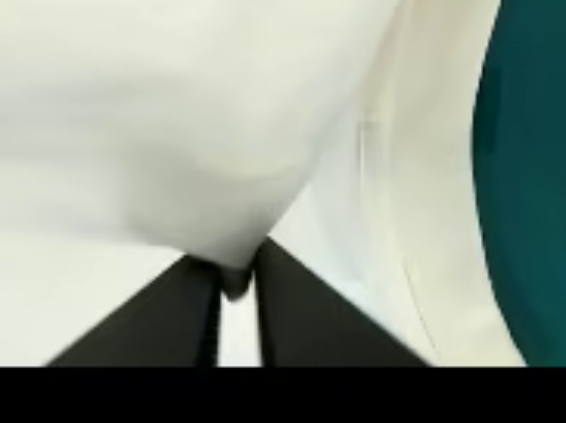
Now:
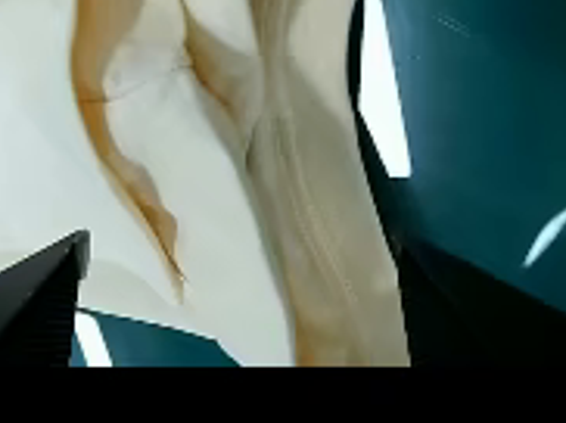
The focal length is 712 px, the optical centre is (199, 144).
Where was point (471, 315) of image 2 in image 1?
on the gripper
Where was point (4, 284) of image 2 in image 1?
on the gripper
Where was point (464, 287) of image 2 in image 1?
on the gripper
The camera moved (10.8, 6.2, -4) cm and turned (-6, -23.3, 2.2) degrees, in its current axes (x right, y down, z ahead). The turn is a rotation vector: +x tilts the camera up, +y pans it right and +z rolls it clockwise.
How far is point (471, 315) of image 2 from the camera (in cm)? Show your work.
Match in image 1: it moves with the camera, so can't triangulate
Estimated depth: about 12.1 cm
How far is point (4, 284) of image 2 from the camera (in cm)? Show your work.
Match in image 1: it moves with the camera, so can't triangulate
Estimated depth: about 13.6 cm
